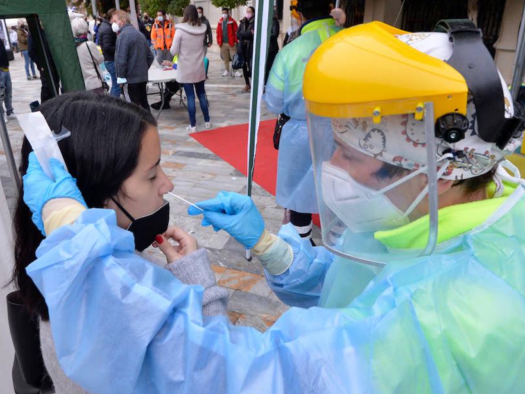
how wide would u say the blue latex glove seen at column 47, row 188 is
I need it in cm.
10 cm
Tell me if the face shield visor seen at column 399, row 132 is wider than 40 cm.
No
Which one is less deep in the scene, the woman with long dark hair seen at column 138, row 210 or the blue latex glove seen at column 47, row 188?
The blue latex glove
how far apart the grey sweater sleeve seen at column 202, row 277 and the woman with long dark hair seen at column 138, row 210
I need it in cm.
19 cm
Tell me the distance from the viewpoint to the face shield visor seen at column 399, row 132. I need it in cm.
69 cm
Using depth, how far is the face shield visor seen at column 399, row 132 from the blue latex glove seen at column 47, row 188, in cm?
47 cm
